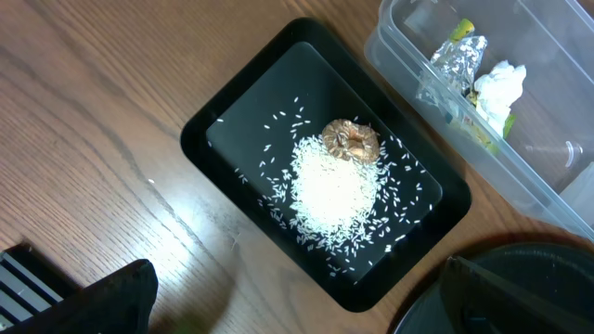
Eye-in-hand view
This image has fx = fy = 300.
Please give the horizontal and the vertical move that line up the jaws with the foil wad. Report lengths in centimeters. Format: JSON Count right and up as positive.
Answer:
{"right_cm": 17.3, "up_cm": 3.4}
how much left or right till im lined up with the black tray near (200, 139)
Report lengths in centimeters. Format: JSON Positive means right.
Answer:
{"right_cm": -10.6}
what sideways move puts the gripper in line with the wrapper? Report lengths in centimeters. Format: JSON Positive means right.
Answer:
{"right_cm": 21.7}
